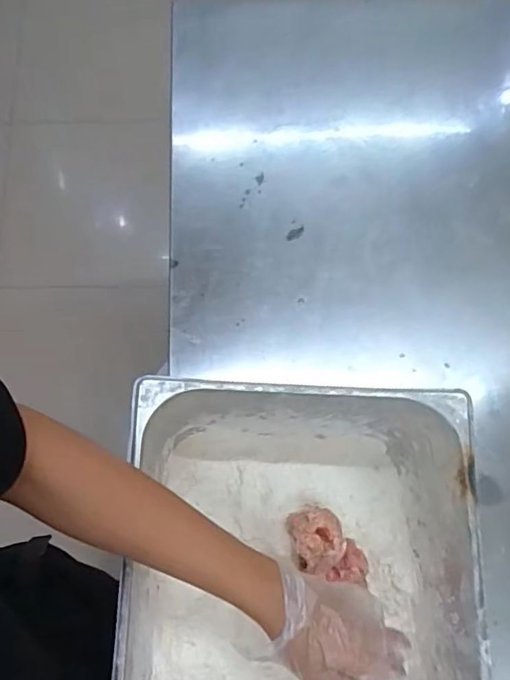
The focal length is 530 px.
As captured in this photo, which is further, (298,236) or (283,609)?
(298,236)

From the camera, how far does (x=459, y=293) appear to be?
739 millimetres

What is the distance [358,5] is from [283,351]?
60.8 centimetres

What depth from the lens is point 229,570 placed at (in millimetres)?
393

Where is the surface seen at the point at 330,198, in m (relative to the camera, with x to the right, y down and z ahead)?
(0.099, -0.188, 0.775)

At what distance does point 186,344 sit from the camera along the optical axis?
68.6cm

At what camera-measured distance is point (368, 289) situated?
0.732m

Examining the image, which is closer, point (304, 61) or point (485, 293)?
point (485, 293)

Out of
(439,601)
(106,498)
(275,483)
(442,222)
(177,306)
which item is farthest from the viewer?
(442,222)

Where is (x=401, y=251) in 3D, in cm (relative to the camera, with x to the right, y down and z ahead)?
(19.6, -11.4, 76.1)

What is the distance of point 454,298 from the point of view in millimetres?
733

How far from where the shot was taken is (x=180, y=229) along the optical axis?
2.399ft

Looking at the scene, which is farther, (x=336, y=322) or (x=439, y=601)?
(x=336, y=322)

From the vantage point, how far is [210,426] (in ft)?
2.015

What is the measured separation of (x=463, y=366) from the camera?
695 mm

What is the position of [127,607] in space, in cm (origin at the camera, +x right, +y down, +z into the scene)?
(-11.1, 23.2, 41.9)

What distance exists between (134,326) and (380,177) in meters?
1.135

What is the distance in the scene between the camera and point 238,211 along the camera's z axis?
75.9 cm

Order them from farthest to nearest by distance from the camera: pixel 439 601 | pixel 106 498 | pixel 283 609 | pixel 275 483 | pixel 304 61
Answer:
pixel 304 61 → pixel 275 483 → pixel 439 601 → pixel 283 609 → pixel 106 498

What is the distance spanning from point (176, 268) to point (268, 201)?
0.165 m

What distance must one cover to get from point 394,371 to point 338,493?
0.179m

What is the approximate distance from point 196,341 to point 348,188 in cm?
30.7

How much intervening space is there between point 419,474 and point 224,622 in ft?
0.901
